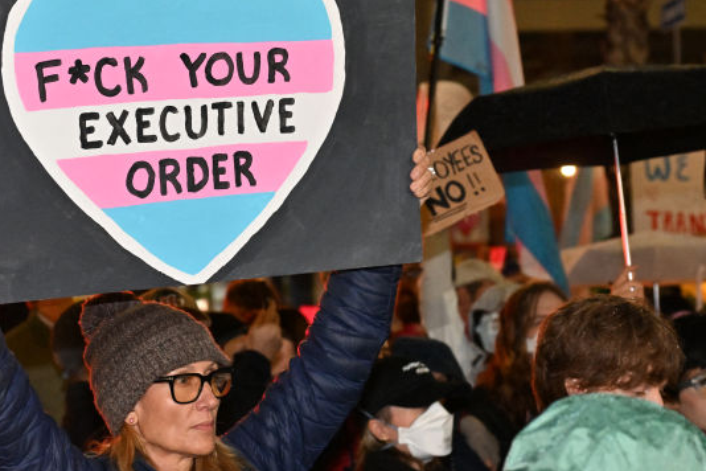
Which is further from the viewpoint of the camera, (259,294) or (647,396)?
(259,294)

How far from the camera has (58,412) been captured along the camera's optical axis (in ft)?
23.0

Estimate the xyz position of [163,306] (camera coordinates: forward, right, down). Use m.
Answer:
(3.90, -0.49, 0.18)

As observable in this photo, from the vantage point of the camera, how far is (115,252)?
3.48m

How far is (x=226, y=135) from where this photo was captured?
3585mm

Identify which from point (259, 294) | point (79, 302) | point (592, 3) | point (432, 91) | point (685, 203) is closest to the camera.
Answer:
point (79, 302)

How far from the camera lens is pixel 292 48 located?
3655 millimetres

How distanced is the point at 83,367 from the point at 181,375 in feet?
8.37

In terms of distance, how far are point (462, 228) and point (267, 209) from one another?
12.0m

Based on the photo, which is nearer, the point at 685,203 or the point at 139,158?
the point at 139,158

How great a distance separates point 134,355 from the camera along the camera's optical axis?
381 centimetres

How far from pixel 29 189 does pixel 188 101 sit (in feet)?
1.40

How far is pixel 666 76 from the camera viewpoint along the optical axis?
6295 mm

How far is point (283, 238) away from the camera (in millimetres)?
3634

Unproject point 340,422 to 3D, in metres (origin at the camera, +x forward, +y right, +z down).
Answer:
(4.11, -0.03, 0.50)

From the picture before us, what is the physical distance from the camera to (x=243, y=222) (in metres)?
3.59

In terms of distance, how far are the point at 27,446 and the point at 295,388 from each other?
83 cm

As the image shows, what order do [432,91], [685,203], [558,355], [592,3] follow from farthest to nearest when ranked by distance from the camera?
[592,3], [685,203], [432,91], [558,355]

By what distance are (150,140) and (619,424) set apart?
1.24 metres

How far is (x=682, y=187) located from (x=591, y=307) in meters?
9.58

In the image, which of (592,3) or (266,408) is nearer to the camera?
(266,408)

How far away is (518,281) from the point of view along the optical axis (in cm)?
1243

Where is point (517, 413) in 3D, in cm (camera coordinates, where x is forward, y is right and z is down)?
(668, 71, 76)
